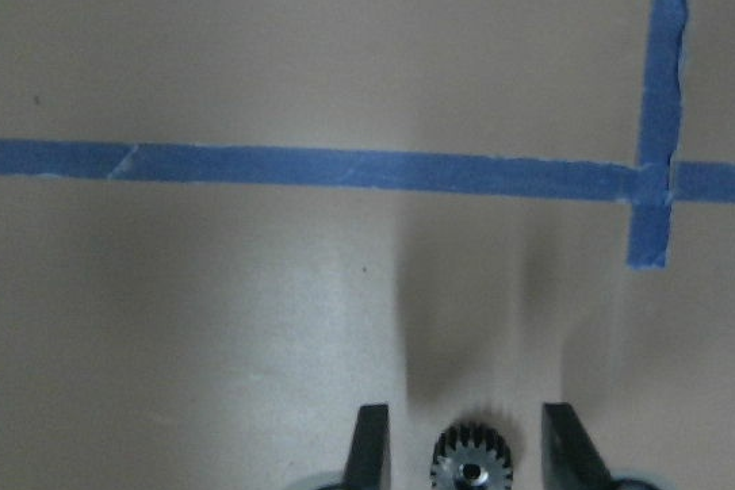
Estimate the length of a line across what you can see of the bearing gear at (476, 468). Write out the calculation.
Physical size ≈ 2.2 cm
Edges: (431, 474), (511, 464)
Apparent size = sqrt((511 - 431)^2 + (474 - 464)^2) = 81 px
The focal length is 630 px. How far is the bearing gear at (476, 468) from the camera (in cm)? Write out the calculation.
Distance from the camera = focal length * physical size / apparent size = 630 * 2.2 / 81 = 17.1 cm
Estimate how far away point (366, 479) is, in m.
0.121
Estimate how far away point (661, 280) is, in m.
0.162
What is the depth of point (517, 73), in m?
0.158
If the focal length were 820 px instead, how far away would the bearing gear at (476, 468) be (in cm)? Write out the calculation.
Distance from the camera = focal length * physical size / apparent size = 820 * 2.2 / 81 = 22.3 cm
